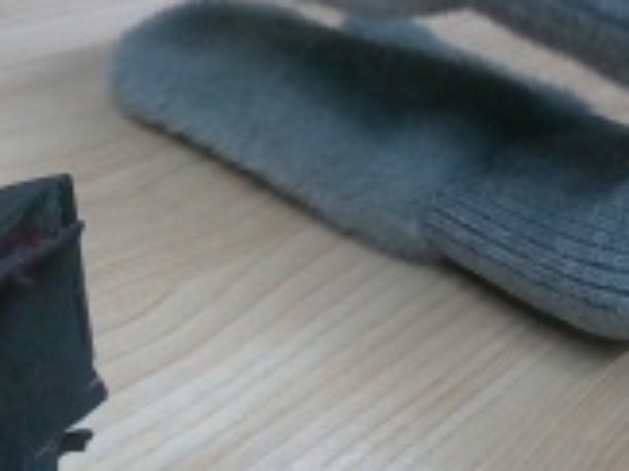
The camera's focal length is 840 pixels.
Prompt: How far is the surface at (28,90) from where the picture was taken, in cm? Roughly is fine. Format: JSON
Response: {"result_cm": 32}

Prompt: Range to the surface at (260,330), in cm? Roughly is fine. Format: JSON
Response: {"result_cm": 20}

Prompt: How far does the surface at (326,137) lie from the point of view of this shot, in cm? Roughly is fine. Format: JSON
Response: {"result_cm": 25}

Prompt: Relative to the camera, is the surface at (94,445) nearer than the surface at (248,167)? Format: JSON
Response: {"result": true}

